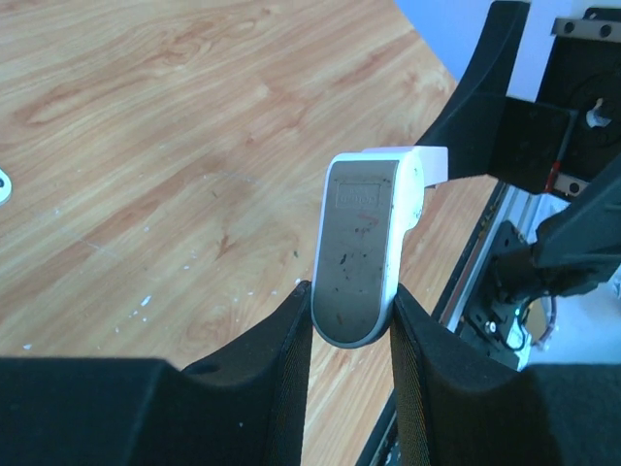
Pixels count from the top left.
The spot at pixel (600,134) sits 21 cm from the camera.
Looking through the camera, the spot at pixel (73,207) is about 31 cm away.
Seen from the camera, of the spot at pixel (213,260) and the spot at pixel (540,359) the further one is the spot at pixel (540,359).
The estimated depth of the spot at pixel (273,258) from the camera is 37 cm.
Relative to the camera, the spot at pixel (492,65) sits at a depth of 22 cm.
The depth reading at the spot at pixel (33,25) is 34 cm.
